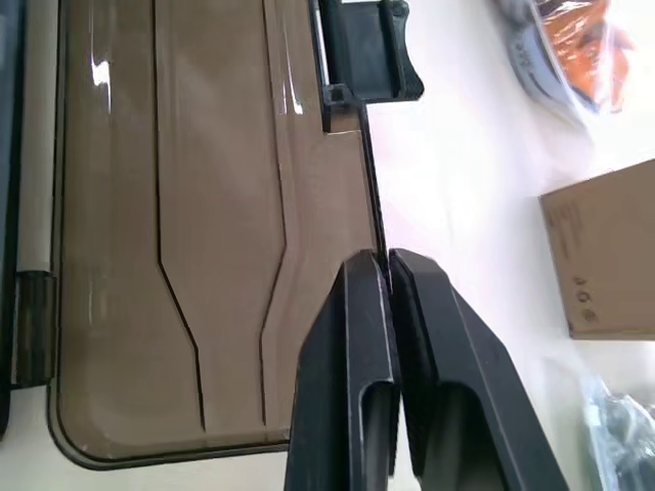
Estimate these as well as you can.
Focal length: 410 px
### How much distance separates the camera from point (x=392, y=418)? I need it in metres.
The camera is 0.060 metres from point (x=392, y=418).

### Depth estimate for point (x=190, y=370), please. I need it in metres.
The camera is 0.118 metres from point (x=190, y=370).

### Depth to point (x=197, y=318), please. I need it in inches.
About 4.8 inches.

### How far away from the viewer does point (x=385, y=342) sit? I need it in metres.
The depth is 0.063 metres.

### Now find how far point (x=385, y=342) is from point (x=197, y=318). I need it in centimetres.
Roughly 7.7 centimetres in a straight line.

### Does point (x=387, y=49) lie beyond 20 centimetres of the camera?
no

